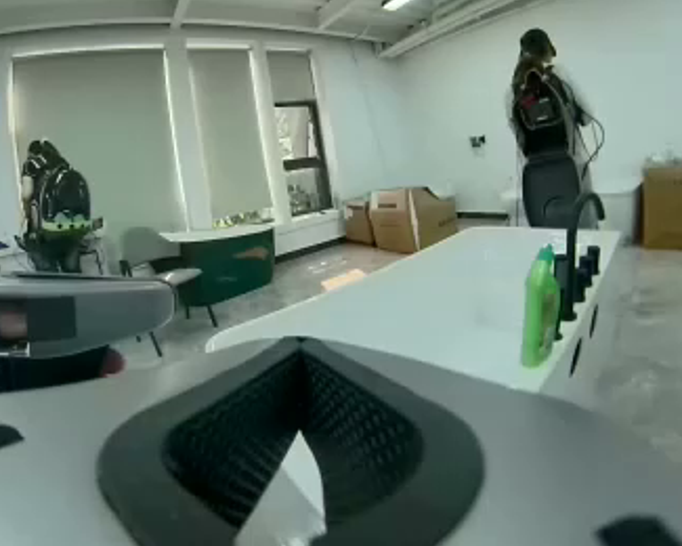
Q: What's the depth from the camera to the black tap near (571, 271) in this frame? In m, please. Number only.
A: 0.659
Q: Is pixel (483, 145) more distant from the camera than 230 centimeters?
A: yep
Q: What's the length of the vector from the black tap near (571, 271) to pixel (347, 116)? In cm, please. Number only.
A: 360.1
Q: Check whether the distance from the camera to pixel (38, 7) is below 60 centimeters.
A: nope
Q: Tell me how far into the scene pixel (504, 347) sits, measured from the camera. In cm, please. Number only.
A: 135.5
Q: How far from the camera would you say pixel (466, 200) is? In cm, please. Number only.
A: 399.6
